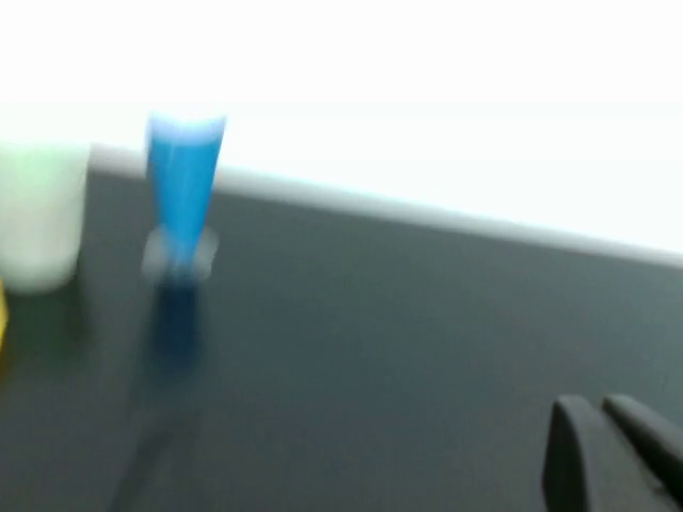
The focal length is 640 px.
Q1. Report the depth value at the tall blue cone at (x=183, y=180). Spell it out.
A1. forty-four centimetres

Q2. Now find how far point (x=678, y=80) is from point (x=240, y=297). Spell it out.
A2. forty-three centimetres

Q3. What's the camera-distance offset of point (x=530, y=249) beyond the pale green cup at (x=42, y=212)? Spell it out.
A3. twenty centimetres

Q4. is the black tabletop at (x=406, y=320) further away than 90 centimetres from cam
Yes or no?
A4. no

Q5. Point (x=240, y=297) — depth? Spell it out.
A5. forty-eight centimetres

